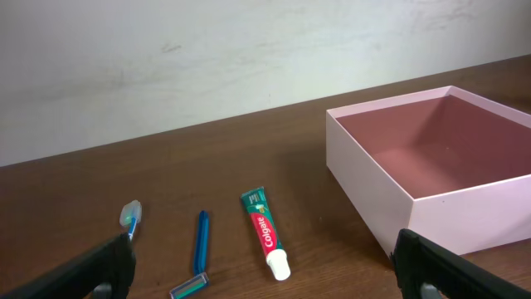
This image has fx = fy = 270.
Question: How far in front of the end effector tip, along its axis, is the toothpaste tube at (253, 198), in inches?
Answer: 8.8 in forward.

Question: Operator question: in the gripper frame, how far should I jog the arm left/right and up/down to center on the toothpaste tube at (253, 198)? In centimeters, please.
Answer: You'd move 1.7 cm left and 14.3 cm down.

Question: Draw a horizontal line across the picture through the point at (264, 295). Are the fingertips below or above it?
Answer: In the picture, the fingertips are above the point at (264, 295).

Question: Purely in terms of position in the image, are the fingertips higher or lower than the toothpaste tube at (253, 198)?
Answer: The fingertips are lower in the image.

